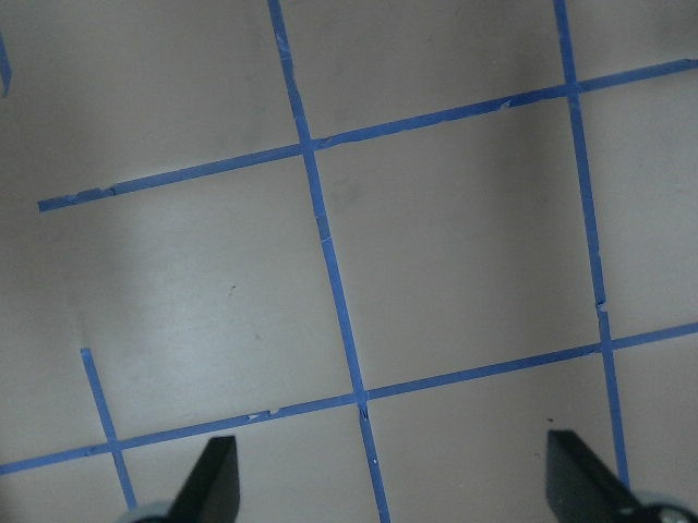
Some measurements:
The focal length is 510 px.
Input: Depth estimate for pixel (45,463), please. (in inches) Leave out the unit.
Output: 19.8
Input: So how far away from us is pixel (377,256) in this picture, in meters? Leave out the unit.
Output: 0.469
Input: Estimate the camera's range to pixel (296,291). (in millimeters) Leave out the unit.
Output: 474
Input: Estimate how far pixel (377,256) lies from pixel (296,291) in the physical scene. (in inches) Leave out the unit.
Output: 3.3
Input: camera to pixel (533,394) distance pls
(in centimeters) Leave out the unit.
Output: 49.0
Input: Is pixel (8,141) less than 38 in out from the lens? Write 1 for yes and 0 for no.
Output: 1
